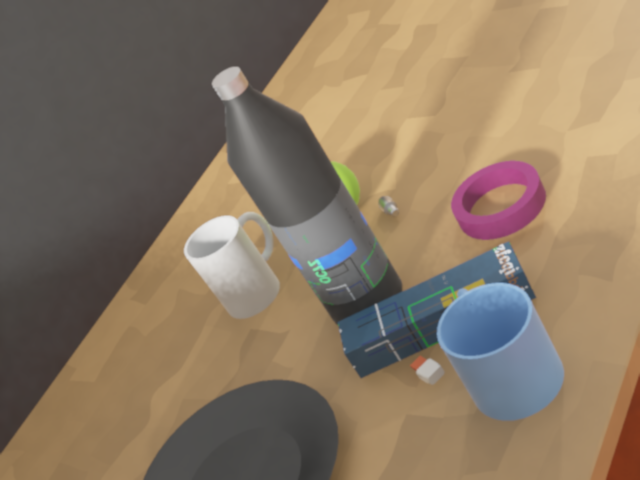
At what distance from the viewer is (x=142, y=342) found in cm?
127.7

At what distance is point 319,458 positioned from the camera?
3.191 feet

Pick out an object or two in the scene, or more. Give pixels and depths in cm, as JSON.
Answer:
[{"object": "mug", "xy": [234, 264], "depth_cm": 116.8}, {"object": "box", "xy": [421, 311], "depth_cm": 101.6}]

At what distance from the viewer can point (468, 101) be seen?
1.33m

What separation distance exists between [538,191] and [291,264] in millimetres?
319

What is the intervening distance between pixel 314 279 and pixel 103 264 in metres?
0.55

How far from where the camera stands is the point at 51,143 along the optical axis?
1448mm

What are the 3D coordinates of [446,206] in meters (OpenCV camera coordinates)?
(0.147, -0.039, 1.190)

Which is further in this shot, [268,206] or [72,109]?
[72,109]

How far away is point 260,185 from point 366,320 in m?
0.18

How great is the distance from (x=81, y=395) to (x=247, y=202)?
34.4 centimetres

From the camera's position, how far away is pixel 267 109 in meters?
0.97

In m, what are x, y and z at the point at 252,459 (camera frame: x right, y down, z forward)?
(-0.068, 0.220, 1.028)

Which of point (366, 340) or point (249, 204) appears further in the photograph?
point (249, 204)

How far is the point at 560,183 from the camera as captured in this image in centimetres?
112.4

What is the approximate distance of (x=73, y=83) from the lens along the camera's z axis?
1.48 m

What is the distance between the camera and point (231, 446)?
1.06m

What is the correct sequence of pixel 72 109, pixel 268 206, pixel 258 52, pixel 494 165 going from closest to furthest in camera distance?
pixel 268 206, pixel 494 165, pixel 72 109, pixel 258 52
